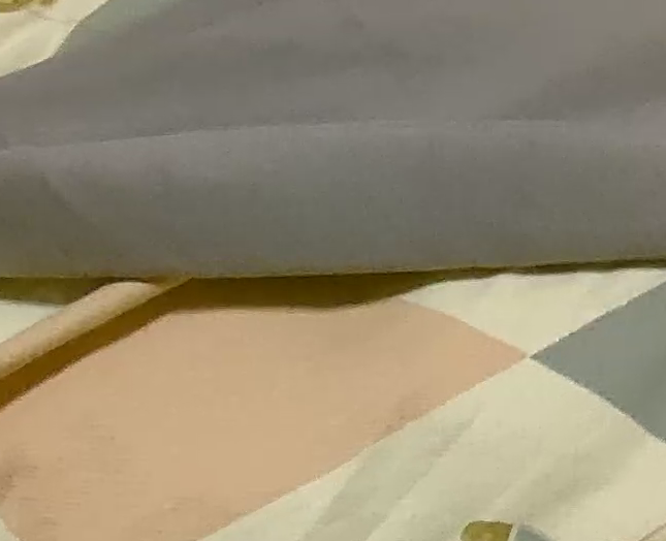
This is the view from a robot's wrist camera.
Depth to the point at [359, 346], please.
22.0 centimetres.

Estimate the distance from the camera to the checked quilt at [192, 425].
21.8 centimetres.

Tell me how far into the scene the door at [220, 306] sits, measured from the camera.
There isn't a door in this view.

